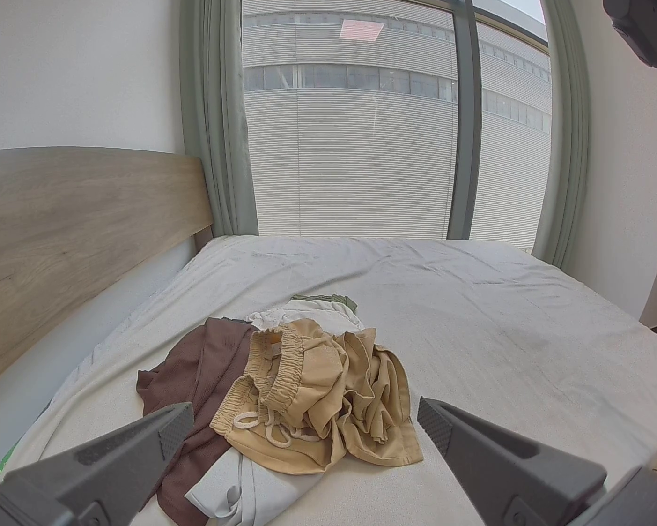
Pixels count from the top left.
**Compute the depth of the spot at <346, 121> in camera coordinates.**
54.0 in

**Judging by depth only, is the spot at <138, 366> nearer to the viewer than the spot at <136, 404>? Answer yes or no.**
No

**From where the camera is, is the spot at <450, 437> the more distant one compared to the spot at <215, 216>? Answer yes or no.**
No

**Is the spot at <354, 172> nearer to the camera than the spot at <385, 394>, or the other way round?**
The spot at <385, 394>

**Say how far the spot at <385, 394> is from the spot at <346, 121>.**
58.5 in

